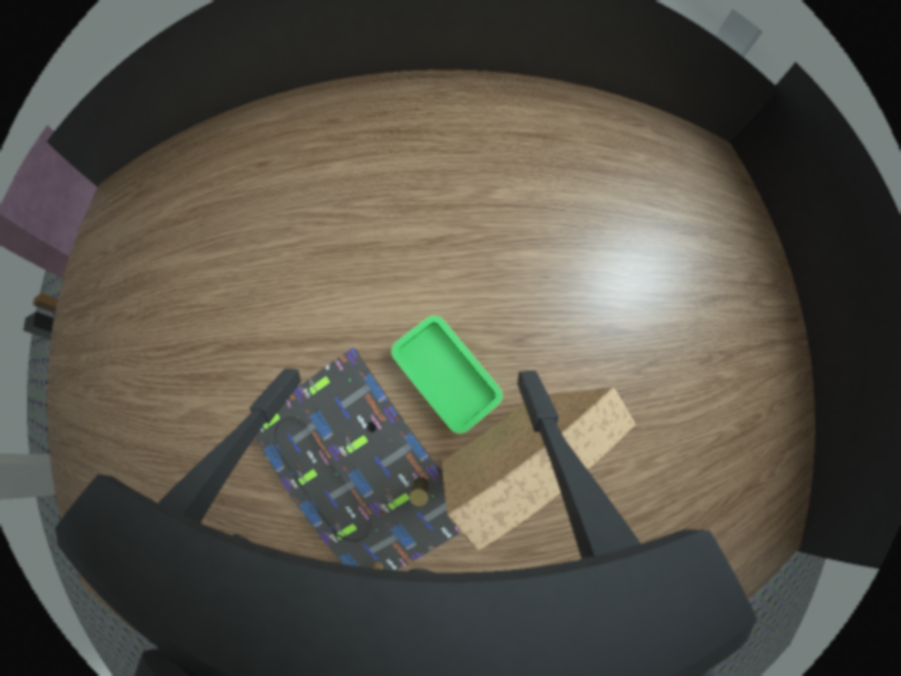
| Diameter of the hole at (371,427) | 0.01 metres |
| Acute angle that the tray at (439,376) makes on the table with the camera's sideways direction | 51° |
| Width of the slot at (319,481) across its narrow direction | 0.04 metres |
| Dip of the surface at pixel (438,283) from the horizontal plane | 0° |
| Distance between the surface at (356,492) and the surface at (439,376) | 0.13 metres |
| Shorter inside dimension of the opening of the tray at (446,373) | 0.04 metres |
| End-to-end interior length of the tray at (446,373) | 0.09 metres |
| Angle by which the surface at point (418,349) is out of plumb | 90° |
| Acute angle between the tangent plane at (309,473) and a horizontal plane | 0° |
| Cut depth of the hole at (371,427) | 0.01 metres |
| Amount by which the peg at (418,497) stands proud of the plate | 0.04 metres |
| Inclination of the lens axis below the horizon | 78° |
